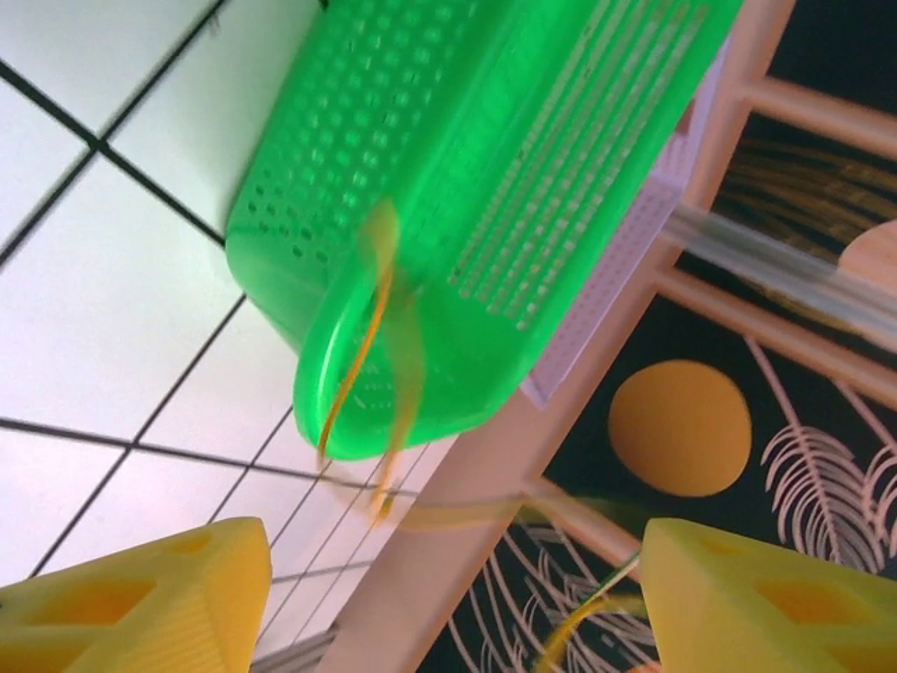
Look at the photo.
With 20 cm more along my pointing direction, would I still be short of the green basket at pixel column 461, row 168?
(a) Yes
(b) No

a

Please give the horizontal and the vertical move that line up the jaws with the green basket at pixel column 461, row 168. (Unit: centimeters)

0.7 cm to the right / 1.1 cm up

